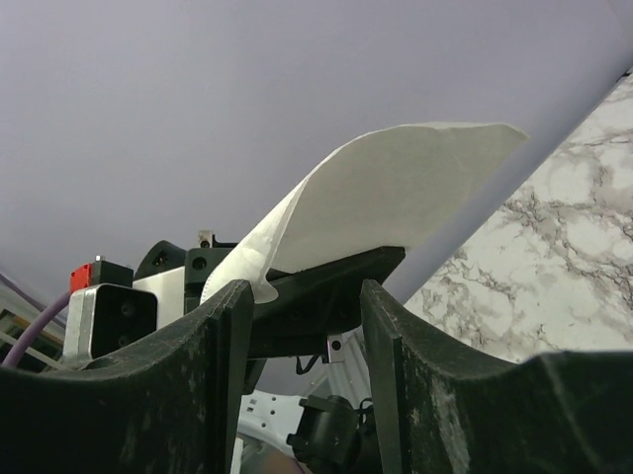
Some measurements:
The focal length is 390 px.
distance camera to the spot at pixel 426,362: 7.0 cm
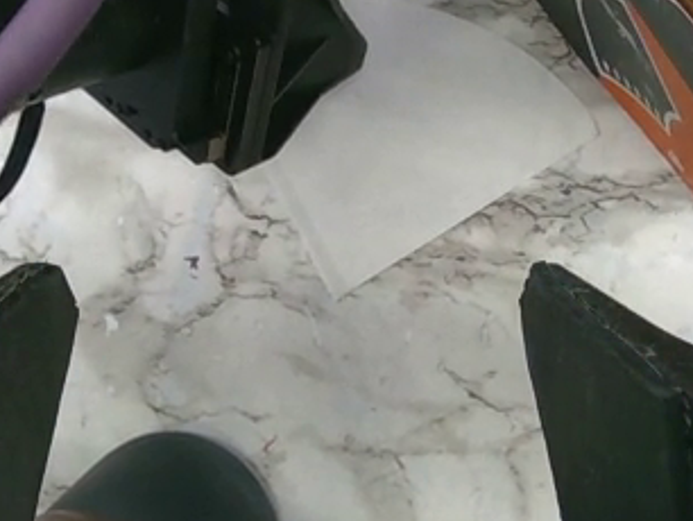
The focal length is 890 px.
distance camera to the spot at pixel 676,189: 30.5 cm
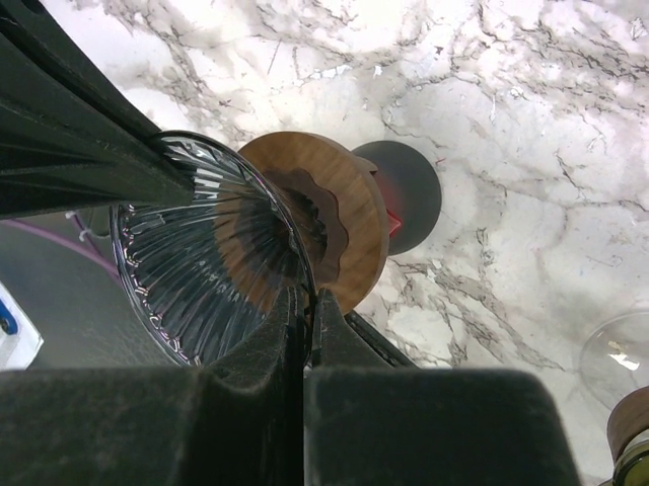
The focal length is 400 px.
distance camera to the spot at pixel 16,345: 67.1 cm
